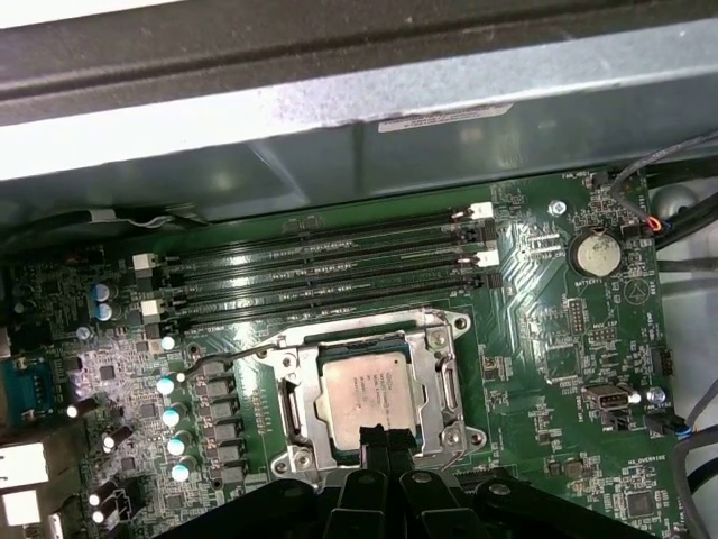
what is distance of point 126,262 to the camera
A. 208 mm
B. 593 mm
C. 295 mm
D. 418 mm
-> A
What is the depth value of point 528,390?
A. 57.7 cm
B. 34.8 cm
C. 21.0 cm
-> C
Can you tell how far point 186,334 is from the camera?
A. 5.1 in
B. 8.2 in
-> B
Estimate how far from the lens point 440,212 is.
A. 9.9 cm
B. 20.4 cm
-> B
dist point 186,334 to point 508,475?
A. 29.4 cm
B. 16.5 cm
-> B
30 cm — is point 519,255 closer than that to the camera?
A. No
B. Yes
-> B
